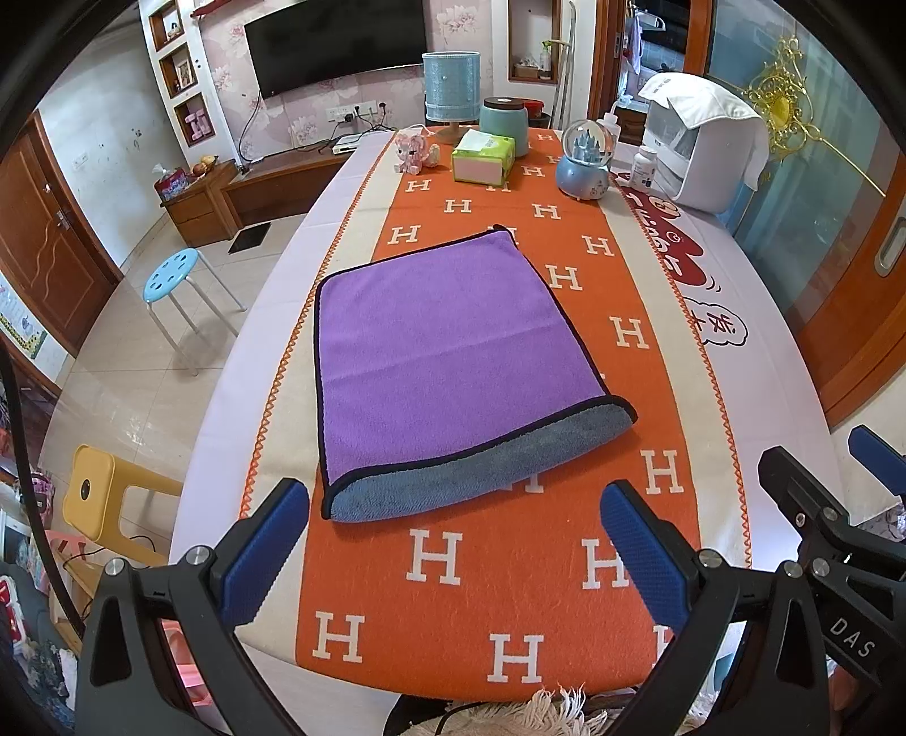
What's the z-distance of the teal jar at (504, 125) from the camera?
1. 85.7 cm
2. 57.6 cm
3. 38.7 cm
2

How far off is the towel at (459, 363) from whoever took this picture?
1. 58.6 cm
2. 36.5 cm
2

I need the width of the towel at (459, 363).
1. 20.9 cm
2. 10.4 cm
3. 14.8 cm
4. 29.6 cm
4

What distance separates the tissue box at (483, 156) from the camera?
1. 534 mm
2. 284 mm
1

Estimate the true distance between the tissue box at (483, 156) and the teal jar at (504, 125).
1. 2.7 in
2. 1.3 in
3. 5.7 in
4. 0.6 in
3

